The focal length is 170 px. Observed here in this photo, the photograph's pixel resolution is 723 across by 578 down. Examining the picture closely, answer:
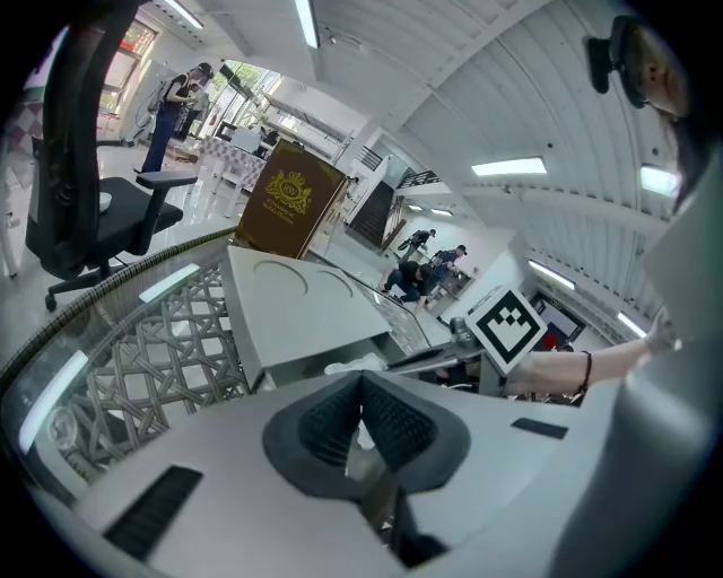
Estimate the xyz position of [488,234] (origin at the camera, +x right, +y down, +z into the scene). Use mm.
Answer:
(3130, -1319, 3489)

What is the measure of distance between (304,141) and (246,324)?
145.92 inches

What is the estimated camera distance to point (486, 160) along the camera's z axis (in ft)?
6.58

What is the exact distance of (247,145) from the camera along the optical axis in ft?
4.65

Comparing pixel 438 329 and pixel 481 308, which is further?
pixel 438 329

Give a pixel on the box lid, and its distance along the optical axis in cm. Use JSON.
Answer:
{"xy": [301, 311], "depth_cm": 19.8}

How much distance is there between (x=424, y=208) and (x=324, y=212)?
20.852 feet

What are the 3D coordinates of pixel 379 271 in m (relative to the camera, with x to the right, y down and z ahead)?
(0.439, -0.391, 3.965)

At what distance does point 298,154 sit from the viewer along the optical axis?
10.14 inches

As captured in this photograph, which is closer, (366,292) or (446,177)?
(366,292)

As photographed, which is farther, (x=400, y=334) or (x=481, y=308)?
(x=400, y=334)

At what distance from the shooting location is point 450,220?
4.56 m

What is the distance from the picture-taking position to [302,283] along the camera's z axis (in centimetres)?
24.4

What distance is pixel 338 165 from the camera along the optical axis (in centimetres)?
287.3

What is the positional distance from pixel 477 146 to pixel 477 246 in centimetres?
239.9

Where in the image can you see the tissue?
(349, 365)

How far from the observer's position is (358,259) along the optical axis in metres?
3.70

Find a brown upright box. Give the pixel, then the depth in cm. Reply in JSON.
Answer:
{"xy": [287, 202], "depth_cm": 29.5}

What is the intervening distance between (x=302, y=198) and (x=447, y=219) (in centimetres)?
549.7

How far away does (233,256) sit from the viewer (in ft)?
0.61
